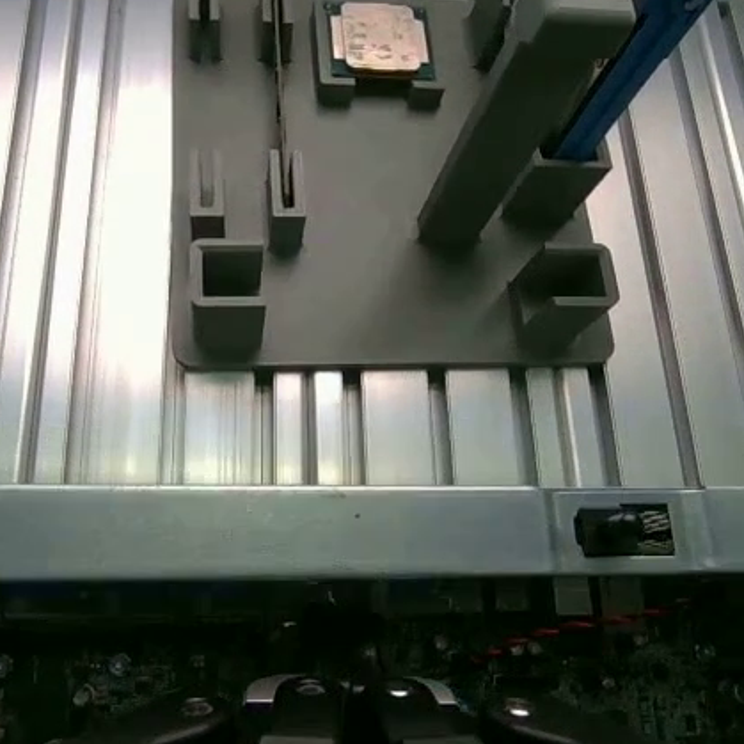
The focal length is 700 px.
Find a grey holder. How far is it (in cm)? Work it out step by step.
Pixel: (561, 292)
Endpoints: (518, 337), (606, 249)
Span in the image = √((606 - 518)² + (337 - 249)²) = 124 px
Actual span ≈ 5.3 cm
Distance from the camera = focal length × actual span / span in the image = 700 × 5.3 / 124 = 29.9 cm
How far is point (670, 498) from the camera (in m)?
0.137
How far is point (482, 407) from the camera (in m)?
0.325
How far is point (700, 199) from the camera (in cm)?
37.6
